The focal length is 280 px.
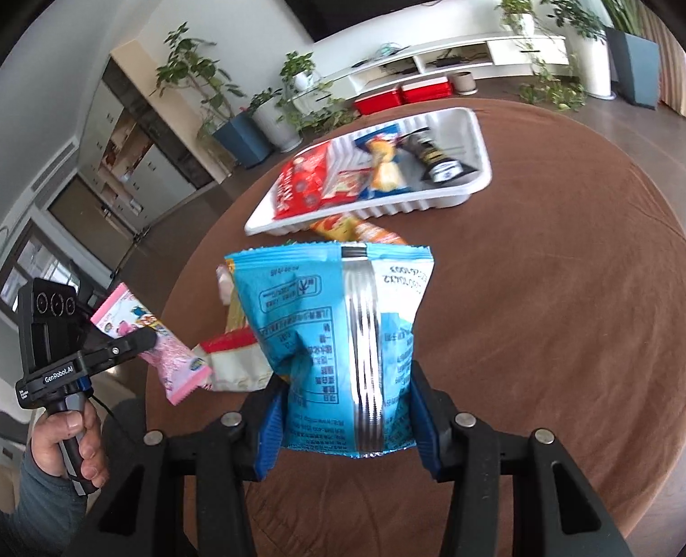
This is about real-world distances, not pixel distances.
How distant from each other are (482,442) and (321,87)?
6.929ft

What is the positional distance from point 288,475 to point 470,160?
1.056 ft

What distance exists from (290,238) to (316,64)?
2.147 metres

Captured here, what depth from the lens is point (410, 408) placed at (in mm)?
87

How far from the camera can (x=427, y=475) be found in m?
0.112

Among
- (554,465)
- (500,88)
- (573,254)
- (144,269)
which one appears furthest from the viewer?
(144,269)

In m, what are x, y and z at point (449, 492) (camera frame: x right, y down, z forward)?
(0.054, 0.106, 0.101)

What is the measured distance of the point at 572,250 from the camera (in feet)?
0.469

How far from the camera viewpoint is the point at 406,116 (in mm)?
377

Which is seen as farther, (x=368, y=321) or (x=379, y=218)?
(x=379, y=218)

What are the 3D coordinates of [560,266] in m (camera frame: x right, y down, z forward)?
(0.144, -0.011, 0.142)

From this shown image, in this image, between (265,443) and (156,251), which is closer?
(265,443)

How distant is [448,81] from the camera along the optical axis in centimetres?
144.9

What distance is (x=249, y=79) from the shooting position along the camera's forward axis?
1.834m

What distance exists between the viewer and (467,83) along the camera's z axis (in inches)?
53.93

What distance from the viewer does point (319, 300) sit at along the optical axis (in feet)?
0.286

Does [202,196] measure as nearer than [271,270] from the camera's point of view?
No

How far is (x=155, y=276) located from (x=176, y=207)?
1.671 metres

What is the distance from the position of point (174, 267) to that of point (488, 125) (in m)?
2.385

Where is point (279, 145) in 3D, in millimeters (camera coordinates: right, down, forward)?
(-536, -1134, 2124)

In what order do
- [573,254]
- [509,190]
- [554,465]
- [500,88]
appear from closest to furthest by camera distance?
[554,465]
[573,254]
[509,190]
[500,88]

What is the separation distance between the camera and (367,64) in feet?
4.798

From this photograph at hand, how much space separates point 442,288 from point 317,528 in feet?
0.577
